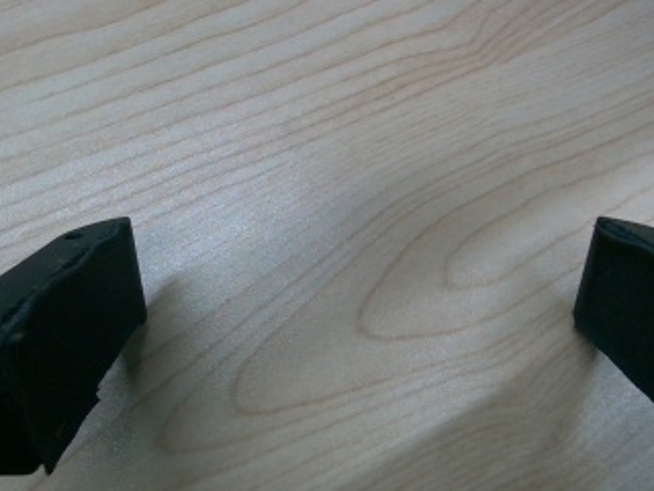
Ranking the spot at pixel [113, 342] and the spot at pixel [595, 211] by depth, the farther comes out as the spot at pixel [595, 211].
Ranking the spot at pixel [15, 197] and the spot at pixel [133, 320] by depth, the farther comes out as the spot at pixel [15, 197].
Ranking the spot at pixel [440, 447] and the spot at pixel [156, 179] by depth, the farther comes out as the spot at pixel [156, 179].
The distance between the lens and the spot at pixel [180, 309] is 3.9 in.
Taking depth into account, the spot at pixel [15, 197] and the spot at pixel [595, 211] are 5.7 in apart.
